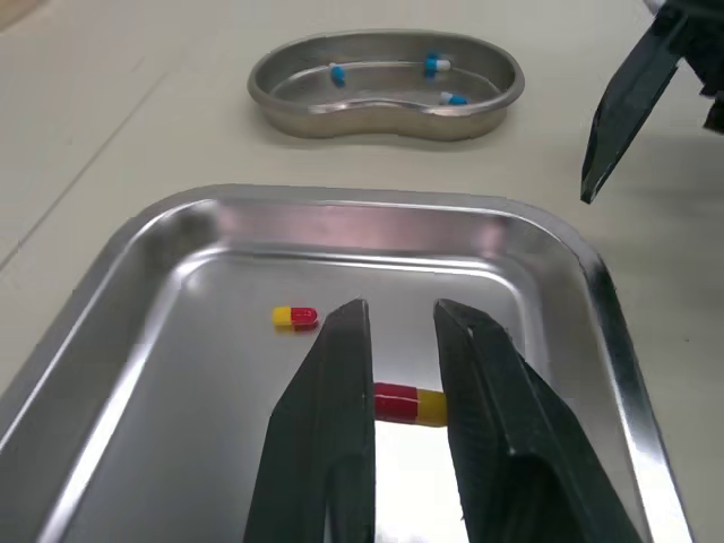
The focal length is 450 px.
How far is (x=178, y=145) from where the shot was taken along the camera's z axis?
0.28m

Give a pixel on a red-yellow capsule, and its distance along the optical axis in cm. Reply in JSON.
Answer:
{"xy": [402, 405], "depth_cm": 8.5}

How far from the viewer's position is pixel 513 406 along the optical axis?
0.06m

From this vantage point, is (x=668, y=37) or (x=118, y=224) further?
(x=118, y=224)

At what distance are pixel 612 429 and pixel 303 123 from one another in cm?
22.6

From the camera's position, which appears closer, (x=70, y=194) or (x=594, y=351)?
(x=594, y=351)

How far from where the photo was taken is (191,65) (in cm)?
36.1

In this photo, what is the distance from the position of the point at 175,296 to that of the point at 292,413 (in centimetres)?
15.6

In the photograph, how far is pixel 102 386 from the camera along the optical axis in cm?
16.7

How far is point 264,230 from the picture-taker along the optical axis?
0.21 m

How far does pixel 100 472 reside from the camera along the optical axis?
15.2 centimetres

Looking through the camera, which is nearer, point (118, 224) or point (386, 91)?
point (118, 224)

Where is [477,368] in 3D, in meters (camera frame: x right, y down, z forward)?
(0.018, 0.015, 0.070)

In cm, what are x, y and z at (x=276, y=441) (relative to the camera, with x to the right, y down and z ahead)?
(-1.2, 2.4, 6.2)

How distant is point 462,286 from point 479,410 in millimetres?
135

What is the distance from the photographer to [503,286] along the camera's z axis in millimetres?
198

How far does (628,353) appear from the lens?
0.15 m

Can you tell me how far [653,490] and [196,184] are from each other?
0.814 ft
